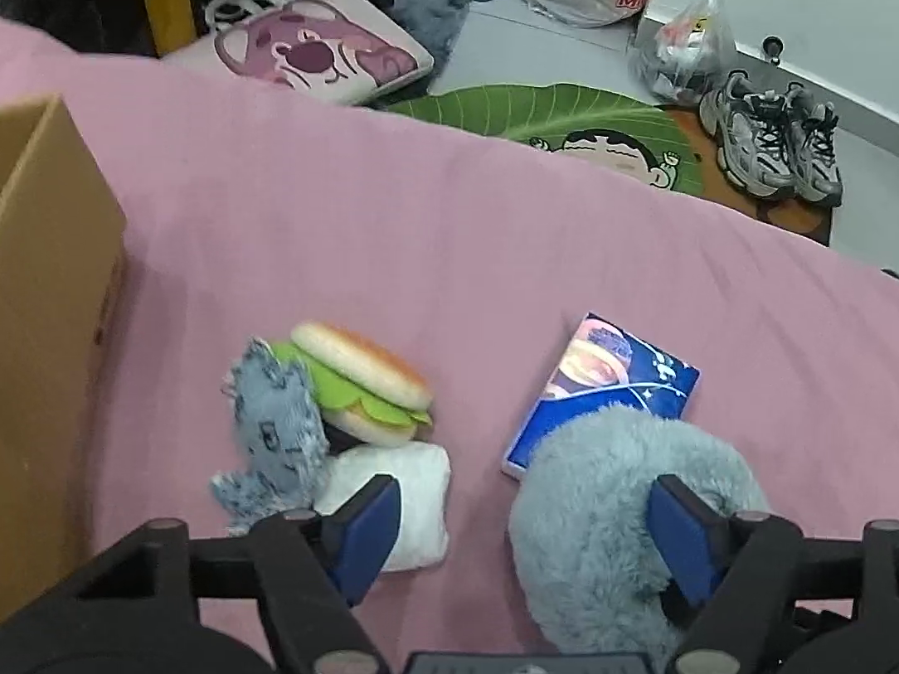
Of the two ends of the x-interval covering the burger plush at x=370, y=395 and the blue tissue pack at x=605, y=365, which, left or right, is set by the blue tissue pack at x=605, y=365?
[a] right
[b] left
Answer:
[a] right
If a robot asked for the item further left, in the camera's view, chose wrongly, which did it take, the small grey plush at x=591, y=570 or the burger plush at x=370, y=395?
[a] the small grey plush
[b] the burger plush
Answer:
[a] the small grey plush
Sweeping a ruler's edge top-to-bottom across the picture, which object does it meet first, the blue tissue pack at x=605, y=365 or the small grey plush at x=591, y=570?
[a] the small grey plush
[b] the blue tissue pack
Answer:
[b] the blue tissue pack
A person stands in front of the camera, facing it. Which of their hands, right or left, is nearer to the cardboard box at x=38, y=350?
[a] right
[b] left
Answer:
[a] right
